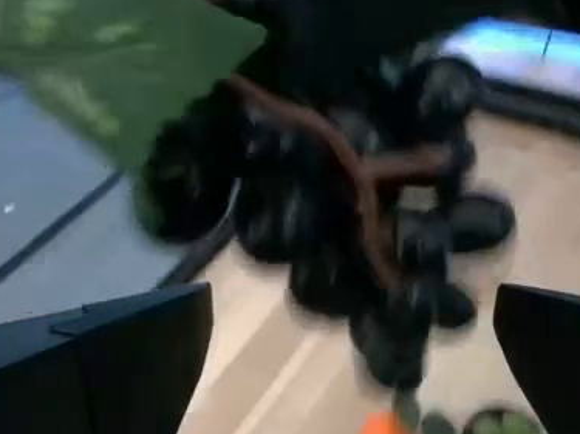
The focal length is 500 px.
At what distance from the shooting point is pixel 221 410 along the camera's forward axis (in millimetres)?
462

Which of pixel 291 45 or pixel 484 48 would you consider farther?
pixel 484 48

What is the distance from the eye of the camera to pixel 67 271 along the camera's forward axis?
177.0 cm

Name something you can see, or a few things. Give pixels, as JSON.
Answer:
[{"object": "green leaf", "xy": [75, 36]}]

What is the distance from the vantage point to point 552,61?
77.2 centimetres

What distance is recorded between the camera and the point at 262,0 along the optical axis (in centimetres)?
14.1

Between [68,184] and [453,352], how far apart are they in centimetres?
195.4

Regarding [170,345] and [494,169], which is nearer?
[170,345]

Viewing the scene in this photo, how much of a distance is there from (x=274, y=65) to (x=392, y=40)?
37mm

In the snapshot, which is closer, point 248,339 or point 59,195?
point 248,339

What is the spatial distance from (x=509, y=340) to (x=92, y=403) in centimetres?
7.9

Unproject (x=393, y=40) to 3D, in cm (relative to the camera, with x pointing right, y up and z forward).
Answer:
(3.2, 5.4, 15.4)

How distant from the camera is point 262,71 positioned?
0.496 ft

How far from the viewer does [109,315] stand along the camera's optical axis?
74 mm

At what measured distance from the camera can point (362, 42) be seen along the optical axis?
0.509ft

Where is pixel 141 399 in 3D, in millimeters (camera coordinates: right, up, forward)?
(-22, -27, 74)

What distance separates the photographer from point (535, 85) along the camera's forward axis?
28.49 inches

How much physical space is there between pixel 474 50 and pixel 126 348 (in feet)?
2.897
